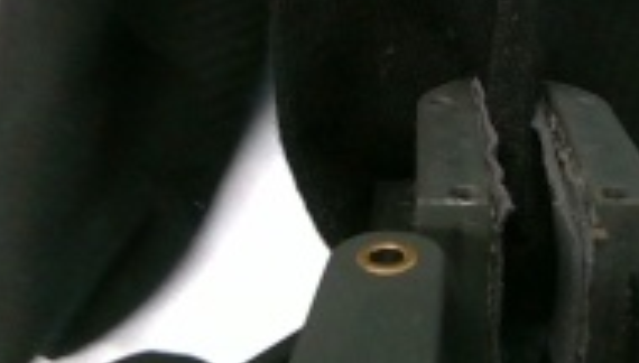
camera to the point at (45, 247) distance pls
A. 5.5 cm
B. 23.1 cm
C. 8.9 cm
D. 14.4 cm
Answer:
D. 14.4 cm
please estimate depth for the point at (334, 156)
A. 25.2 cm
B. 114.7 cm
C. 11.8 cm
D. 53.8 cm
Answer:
C. 11.8 cm
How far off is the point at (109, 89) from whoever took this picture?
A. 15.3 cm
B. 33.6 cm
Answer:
A. 15.3 cm
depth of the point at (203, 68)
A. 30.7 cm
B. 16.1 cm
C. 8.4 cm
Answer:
B. 16.1 cm
